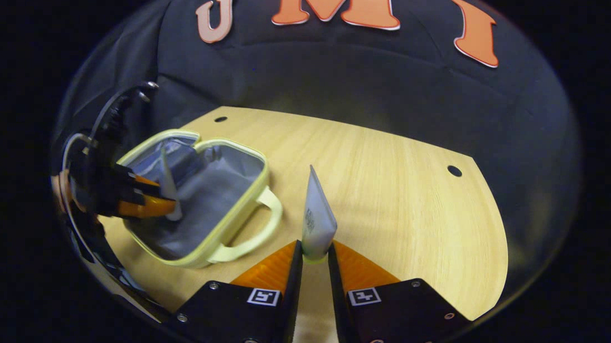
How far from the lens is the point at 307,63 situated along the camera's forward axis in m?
0.48

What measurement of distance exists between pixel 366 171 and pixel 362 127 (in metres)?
0.26

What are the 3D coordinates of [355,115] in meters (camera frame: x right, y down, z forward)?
(0.172, -0.218, 0.577)

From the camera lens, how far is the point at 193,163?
1.181 feet

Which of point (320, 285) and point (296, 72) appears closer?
point (320, 285)

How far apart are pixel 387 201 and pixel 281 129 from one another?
16.47 inches

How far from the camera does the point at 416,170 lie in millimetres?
422

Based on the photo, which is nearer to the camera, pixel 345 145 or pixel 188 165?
pixel 188 165

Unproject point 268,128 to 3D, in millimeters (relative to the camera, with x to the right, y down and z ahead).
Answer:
(-127, -163, 591)

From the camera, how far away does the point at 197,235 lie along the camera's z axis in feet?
0.86

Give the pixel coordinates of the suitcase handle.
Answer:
(257,229)

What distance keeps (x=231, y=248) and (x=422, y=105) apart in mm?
625

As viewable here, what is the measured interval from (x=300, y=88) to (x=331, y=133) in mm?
217

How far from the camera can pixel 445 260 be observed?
0.21m

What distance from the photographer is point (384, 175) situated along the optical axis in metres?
0.41

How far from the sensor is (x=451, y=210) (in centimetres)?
30.7

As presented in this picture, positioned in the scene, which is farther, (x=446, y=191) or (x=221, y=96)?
(x=221, y=96)

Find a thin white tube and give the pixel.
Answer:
(317,220)

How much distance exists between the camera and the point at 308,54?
0.46 m
